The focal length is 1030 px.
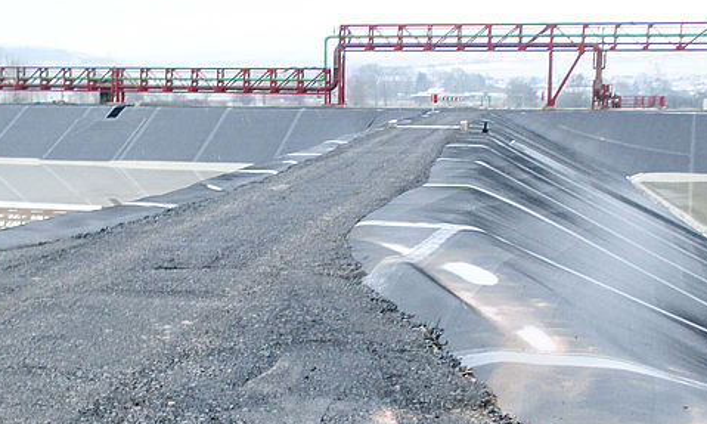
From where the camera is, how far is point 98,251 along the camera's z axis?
8383 mm

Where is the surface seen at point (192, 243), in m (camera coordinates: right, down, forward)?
(-1.38, 0.27, 8.79)

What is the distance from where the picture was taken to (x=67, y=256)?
8.22 meters

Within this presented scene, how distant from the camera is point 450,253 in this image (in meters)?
7.71

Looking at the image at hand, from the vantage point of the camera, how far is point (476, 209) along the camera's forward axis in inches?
408

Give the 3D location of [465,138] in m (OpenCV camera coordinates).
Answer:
(2.20, -1.44, 20.65)

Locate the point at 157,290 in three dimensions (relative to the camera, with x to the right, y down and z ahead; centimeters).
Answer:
(-130, 52, 678)

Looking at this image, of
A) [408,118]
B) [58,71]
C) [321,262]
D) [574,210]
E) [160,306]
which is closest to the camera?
[160,306]

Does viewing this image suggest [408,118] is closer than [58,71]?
Yes

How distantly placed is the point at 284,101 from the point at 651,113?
24840 millimetres

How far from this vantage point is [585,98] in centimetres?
4101

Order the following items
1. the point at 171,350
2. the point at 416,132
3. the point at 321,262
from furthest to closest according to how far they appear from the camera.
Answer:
1. the point at 416,132
2. the point at 321,262
3. the point at 171,350

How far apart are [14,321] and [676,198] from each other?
21.8 metres

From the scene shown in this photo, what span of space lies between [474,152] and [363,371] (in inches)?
490

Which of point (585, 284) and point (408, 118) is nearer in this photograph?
point (585, 284)

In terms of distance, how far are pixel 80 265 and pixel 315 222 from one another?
2705 millimetres

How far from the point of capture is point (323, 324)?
19.0 feet

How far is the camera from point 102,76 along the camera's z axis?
131 feet

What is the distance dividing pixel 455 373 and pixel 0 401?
6.83 feet

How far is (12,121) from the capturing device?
117 feet

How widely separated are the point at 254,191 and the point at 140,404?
8.68 meters

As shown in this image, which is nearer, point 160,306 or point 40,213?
point 160,306

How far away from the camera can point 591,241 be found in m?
11.8
